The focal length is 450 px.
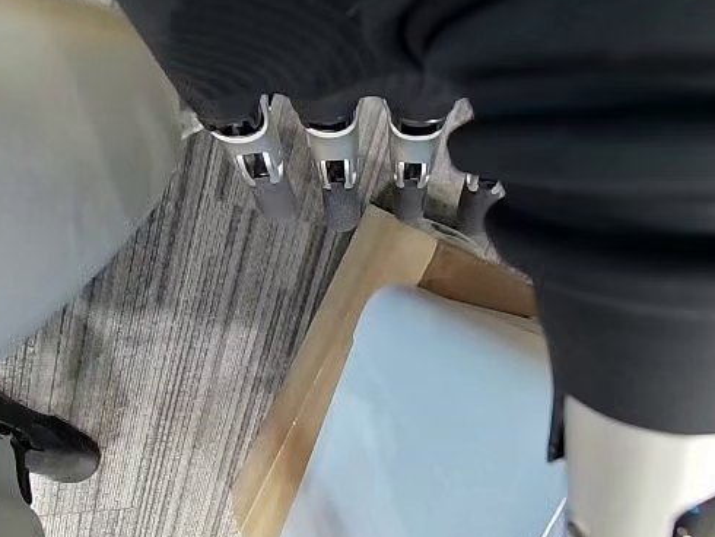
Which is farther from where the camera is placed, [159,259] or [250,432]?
[250,432]

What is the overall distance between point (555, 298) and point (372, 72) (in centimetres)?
4.6

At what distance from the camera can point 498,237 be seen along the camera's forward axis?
7.1 cm

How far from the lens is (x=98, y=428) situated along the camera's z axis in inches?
23.88

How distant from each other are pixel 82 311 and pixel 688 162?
0.633 metres

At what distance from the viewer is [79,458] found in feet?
1.925

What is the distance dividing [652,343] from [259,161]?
0.376 ft

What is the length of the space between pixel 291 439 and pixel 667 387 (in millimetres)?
630

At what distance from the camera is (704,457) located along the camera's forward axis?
6.0 centimetres

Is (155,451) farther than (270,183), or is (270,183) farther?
(155,451)

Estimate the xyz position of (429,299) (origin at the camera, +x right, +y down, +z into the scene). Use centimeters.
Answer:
(6.6, 2.9, 41.2)

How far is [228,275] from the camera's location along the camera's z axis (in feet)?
2.029

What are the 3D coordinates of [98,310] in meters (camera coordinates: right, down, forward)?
(-0.316, 0.052, 0.566)

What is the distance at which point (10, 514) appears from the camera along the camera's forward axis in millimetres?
382

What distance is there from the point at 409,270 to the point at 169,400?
1.262 ft

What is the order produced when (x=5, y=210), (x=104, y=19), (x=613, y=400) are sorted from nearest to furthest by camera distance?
(x=613, y=400) < (x=5, y=210) < (x=104, y=19)

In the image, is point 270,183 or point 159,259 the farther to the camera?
point 159,259

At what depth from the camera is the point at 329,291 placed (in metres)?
0.682

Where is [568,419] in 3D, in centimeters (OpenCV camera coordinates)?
(3.5, 2.5, 7.3)

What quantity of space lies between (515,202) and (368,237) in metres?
0.577

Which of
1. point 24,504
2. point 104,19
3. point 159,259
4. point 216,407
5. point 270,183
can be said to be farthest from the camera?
point 216,407

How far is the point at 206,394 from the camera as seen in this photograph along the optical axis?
25.78 inches

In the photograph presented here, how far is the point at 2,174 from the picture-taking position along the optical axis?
181 mm
